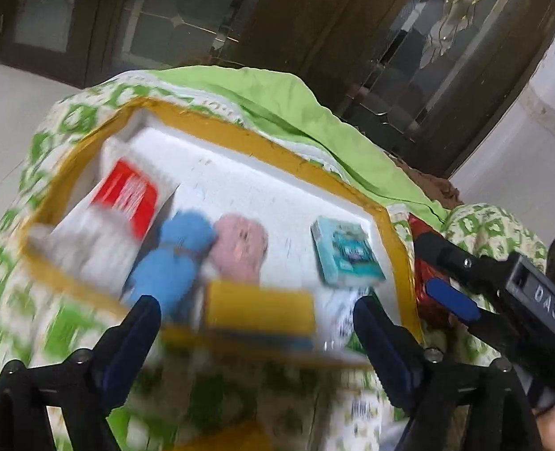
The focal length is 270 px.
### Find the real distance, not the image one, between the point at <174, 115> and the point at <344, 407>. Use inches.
11.3 in

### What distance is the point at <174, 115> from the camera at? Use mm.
232 mm

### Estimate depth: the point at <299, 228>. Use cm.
26.5 cm

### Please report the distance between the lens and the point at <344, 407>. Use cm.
15.9 cm

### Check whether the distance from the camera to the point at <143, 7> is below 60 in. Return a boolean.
true

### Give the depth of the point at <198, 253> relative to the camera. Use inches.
6.6 in

